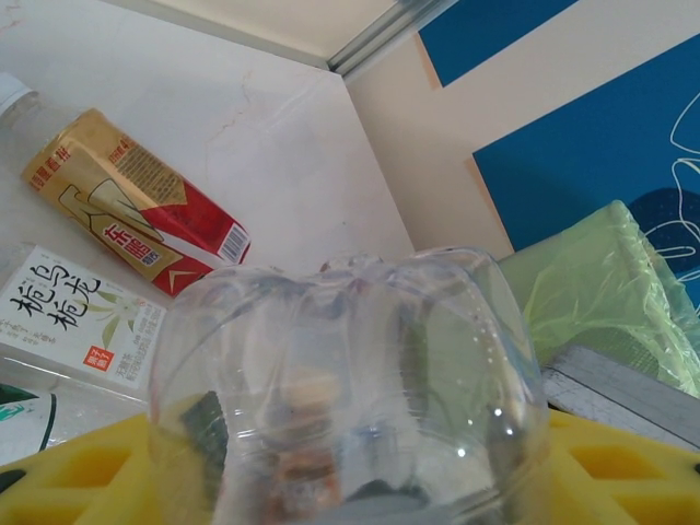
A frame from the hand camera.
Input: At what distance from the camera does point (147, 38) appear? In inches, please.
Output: Approximately 15.9in
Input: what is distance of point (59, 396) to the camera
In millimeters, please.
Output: Approximately 221mm
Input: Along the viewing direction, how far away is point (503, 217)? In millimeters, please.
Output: Approximately 640mm
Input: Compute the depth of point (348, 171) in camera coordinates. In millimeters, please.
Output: Approximately 604mm
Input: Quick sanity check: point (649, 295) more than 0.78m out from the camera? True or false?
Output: False
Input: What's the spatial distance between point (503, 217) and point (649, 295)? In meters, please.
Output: Approximately 0.322m
